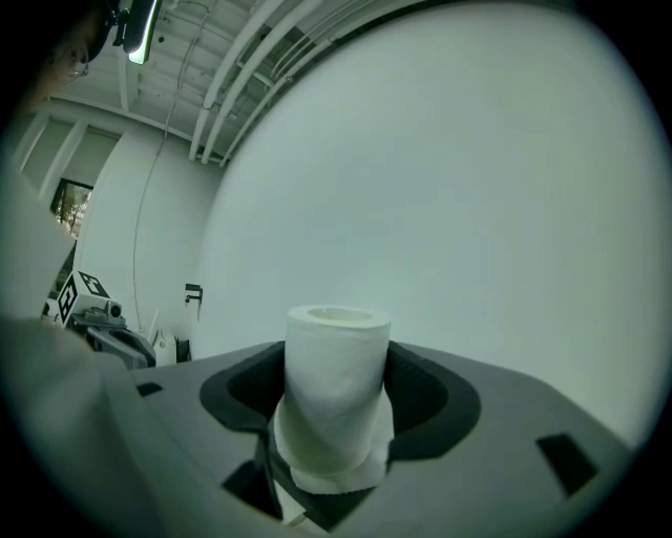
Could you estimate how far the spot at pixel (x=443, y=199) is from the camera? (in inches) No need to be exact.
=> roughly 4 inches
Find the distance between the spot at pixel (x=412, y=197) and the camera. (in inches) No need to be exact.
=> roughly 5 inches
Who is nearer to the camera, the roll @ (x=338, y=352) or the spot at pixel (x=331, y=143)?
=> the roll @ (x=338, y=352)
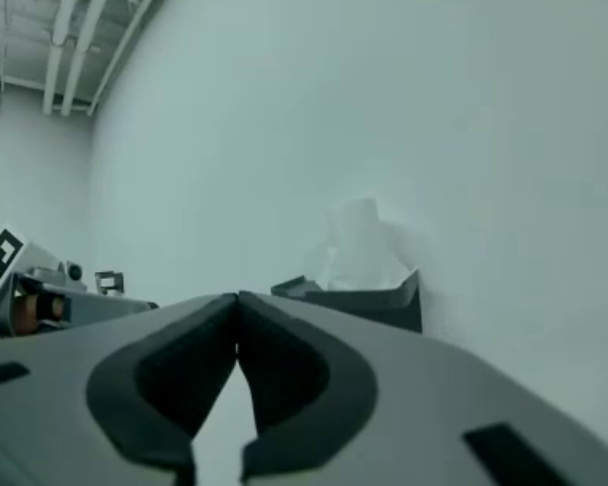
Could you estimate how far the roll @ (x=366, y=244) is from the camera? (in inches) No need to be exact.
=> roughly 11 inches
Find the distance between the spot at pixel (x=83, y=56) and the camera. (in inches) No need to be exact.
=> roughly 32 inches
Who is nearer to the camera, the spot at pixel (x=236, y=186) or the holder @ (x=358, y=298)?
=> the holder @ (x=358, y=298)
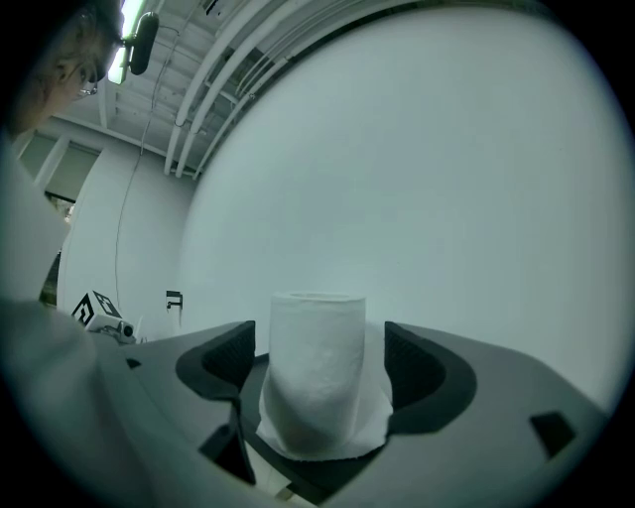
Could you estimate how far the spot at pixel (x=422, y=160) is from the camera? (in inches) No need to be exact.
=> roughly 4 inches
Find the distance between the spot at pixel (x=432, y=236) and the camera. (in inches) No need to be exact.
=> roughly 4 inches
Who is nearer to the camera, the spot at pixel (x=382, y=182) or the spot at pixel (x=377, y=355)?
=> the spot at pixel (x=377, y=355)
